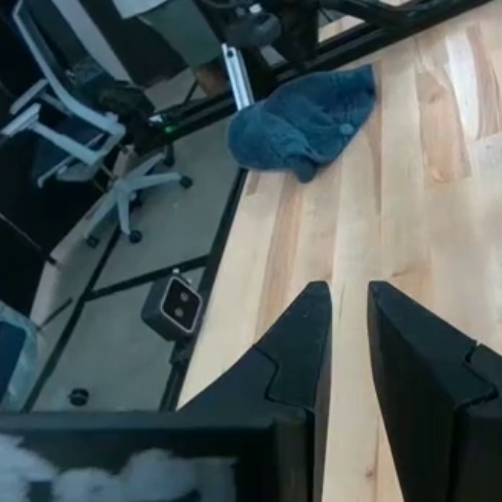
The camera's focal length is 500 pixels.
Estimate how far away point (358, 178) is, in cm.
52.7
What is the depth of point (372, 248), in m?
0.444
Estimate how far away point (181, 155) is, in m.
3.193
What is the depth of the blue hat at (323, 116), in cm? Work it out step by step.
Actual size ≈ 19.5 cm
Edge pixels: (242, 165), (374, 86)
Size in pixels = √((374 − 242)² + (165 − 86)²) = 154 px
Depth = focal length × actual size / size in pixels = 500 × 19.5 / 154 = 63.3 cm
